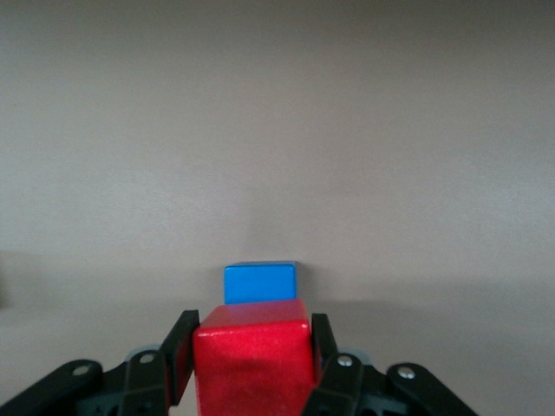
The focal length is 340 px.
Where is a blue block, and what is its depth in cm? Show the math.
Location: (259, 282)
Opposite edges: (223, 284), (296, 280)
Size in pixels = sqrt((296 - 223)**2 + (284 - 280)**2) = 73 px
True size ~ 4.9 cm
Distance = focal length * true size / size in pixels = 340 * 4.9 / 73 = 22.8 cm
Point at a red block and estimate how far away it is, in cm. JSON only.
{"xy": [251, 367], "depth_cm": 14.2}
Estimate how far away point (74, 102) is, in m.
0.308
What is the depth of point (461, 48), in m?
0.280
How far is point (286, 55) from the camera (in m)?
0.293
